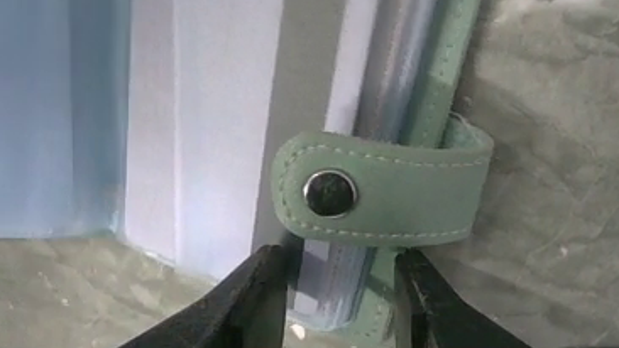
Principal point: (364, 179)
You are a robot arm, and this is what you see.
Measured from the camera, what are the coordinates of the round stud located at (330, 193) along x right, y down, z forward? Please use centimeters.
(-0.6, 0.3, 12.5)

